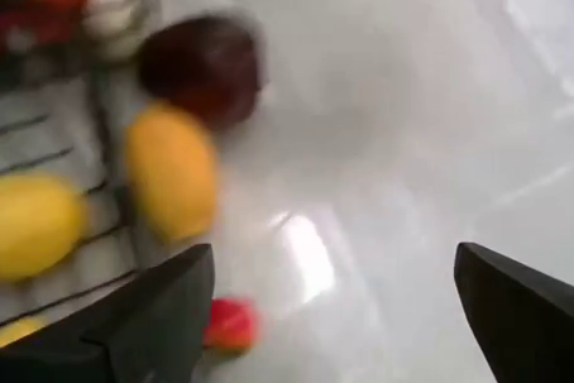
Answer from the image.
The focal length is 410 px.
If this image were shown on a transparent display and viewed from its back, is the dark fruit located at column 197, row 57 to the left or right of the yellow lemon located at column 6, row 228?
left
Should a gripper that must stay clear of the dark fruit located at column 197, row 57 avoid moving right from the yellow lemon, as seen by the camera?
yes
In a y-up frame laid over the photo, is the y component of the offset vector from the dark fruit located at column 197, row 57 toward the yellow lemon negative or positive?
negative
